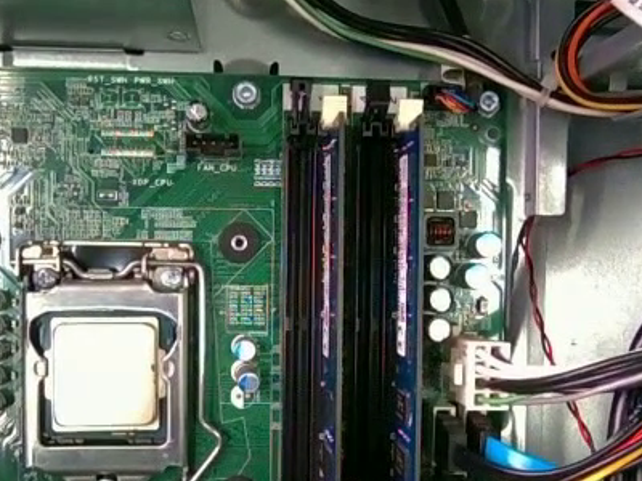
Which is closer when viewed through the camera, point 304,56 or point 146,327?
point 146,327

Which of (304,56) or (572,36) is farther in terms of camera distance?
(304,56)

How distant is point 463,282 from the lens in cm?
18.9

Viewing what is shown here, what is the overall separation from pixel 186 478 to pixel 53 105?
0.12 metres

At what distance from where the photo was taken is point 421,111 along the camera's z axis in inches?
6.81

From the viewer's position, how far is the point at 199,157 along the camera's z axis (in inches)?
7.38

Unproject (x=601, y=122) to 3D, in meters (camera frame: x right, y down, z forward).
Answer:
(0.093, -0.039, 0.217)

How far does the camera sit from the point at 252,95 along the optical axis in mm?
188

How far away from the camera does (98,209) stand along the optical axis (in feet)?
0.60

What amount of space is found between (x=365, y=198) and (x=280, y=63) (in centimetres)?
5.2

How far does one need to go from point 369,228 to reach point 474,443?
6.7 centimetres

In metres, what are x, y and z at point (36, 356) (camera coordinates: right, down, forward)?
(-0.080, 0.033, 0.174)

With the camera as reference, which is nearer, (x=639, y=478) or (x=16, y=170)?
(x=639, y=478)

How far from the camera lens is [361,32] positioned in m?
0.19

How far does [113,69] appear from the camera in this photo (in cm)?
19.2

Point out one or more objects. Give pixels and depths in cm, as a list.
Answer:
- green board [105, 143]: 18.5 cm
- processor socket [105, 374]: 17.6 cm

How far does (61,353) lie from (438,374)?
110 millimetres

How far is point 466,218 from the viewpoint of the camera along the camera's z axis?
0.637 feet
